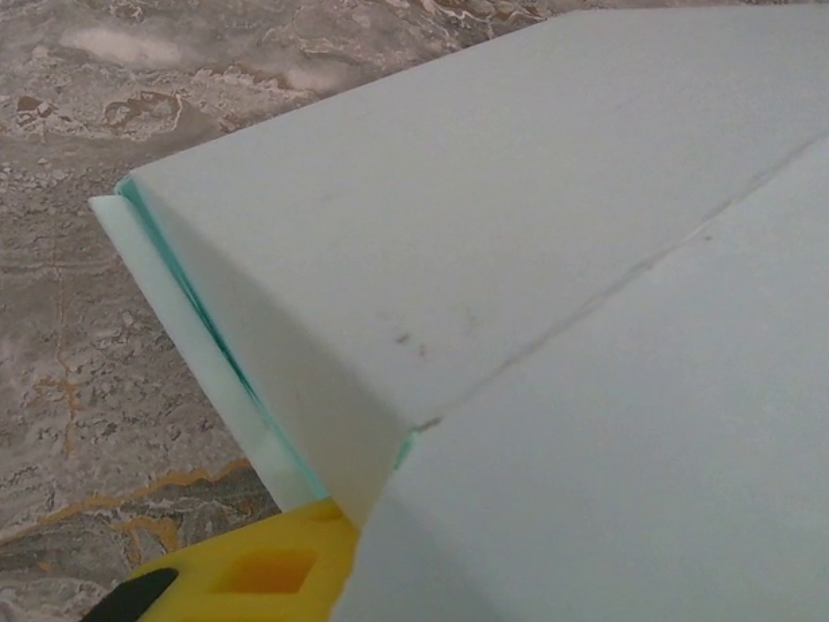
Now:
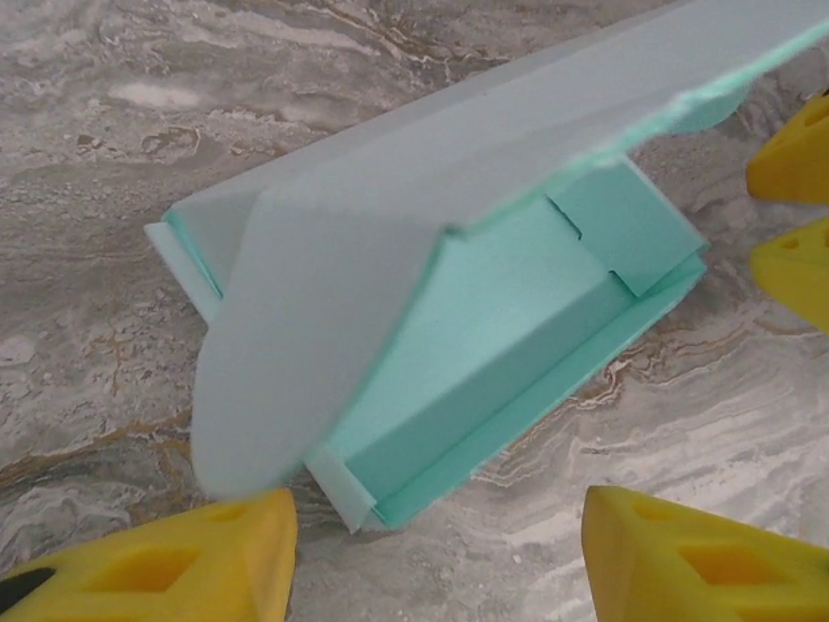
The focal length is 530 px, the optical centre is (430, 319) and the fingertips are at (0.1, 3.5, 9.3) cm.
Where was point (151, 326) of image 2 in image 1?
[116, 363]
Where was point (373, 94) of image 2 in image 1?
[400, 58]
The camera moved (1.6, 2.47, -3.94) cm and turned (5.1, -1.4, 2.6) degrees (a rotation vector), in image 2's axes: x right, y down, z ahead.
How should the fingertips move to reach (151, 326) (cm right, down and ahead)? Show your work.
In image 1: (116, 363)
Lens distortion: small
Corrected for the turn = (116, 363) rotated by (-5.1, 1.4, -2.6) degrees = (133, 424)
Shift in y = 424 - 326 = 98 px
Pixels from centre = 424 - 319 = 105 px
Depth = (focal length * move down - pixels from centre * move ahead) / shift = (530 * 2.47 - 105 * (-3.94)) / 98 = (1309.1 - (-413.7)) / 98 = 1722.8 / 98 = 17.6 cm
Right of the camera = (x - centre x) * depth / focal length = (151 - 430) * 17.6 / 530 = -9.3 cm
Down from the camera = (y - centre y) * depth / focal length = (326 - 319) * 17.6 / 530 = 0.2 cm
Offset = (right, down, depth) - fingertips = (-9.3, 0.2, 17.6) - (0.1, 3.5, 9.3) = (-9.4, -3.3, 8.3) cm
Between the fingers? no
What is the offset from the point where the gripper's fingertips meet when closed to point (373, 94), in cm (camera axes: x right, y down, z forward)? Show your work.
In image 1: (400, 58)
Lens distortion: small
Corrected for the turn = (400, 58) rotated by (-5.1, 1.4, -2.6) degrees = (404, 116)
Shift in x = 404 - 373 = 31 px
Pixels from centre = 404 - 430 = -26 px
Depth = (focal length * move right - pixels from centre * move ahead) / shift = (530 * 1.6 - (-26) * (-3.94)) / 31 = (848 - 102.44) / 31 = 745.56 / 31 = 24.1 cm
Right of the camera = (x - centre x) * depth / focal length = (373 - 430) * 24.1 / 530 = -2.6 cm
Down from the camera = (y - centre y) * depth / focal length = (94 - 319) * 24.1 / 530 = -10.2 cm
Offset = (right, down, depth) - fingertips = (-2.6, -10.2, 24.1) - (0.1, 3.5, 9.3) = (-2.7, -13.7, 14.8) cm
Between the fingers? no
